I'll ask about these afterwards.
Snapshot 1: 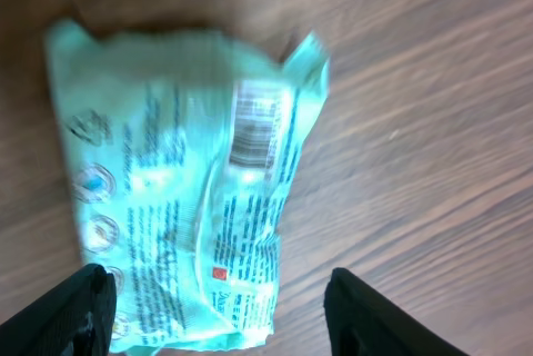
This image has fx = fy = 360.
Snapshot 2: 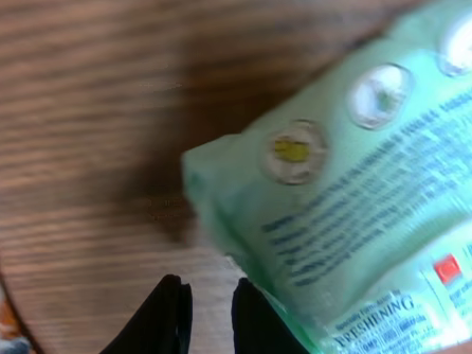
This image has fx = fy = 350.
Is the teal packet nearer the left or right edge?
Right
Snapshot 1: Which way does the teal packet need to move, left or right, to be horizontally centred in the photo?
Right
